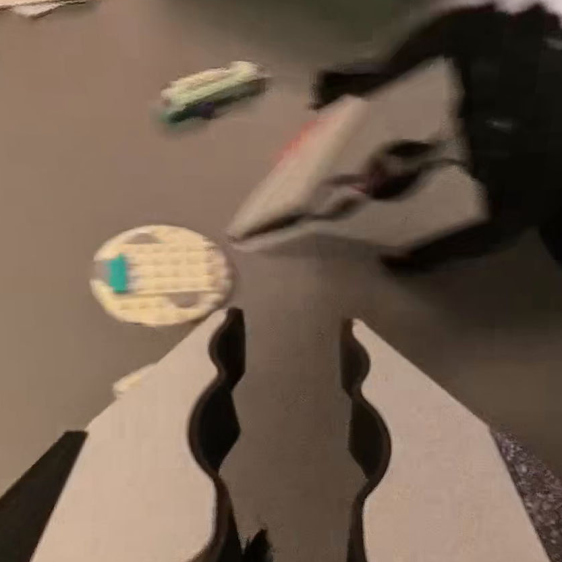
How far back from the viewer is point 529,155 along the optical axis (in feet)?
0.760

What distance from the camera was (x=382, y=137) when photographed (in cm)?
20.8

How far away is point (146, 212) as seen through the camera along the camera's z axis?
0.303 m

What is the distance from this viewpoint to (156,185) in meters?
0.319

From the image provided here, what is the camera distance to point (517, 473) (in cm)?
8.2

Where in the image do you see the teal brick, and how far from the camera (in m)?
(117,274), 0.260 m

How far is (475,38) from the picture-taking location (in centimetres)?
22.2

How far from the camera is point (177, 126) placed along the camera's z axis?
359mm

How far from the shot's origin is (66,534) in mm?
71
